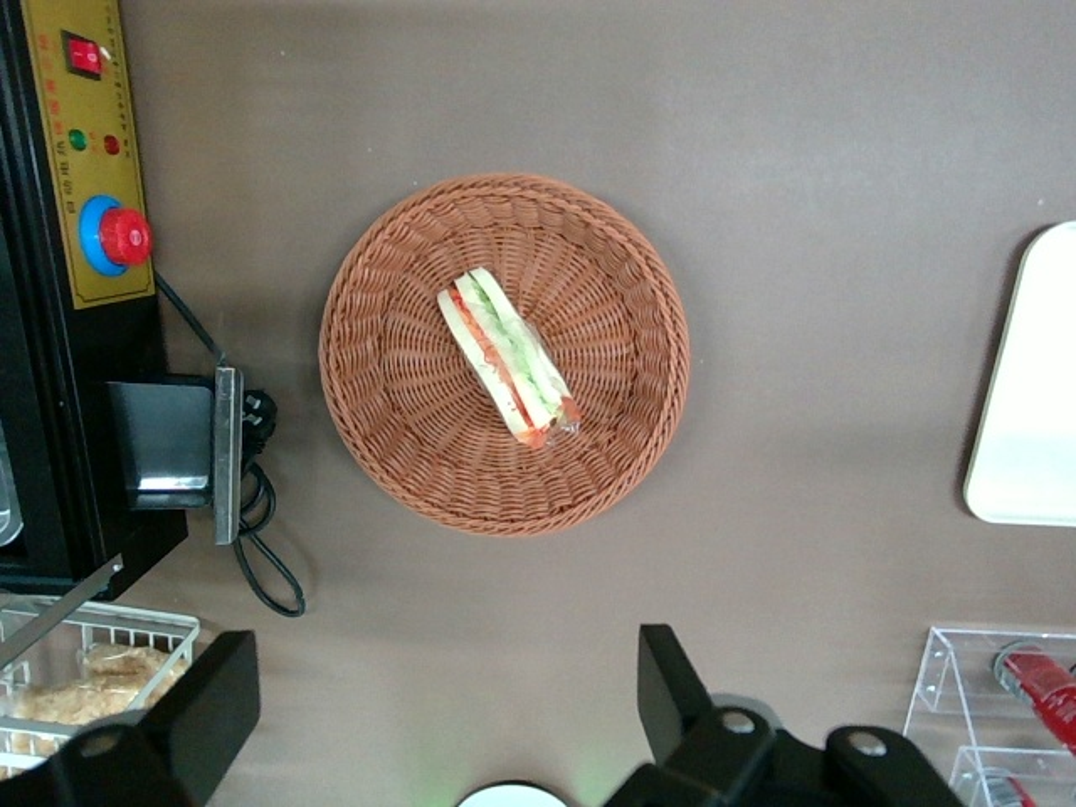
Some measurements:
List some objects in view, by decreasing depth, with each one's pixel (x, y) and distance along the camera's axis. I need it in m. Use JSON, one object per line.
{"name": "white wire basket", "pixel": [54, 661], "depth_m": 0.667}
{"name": "wrapped sandwich", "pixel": [113, 676], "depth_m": 0.640}
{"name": "round wicker basket", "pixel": [402, 399], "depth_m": 0.574}
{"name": "wrapped sandwich", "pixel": [535, 402], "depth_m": 0.463}

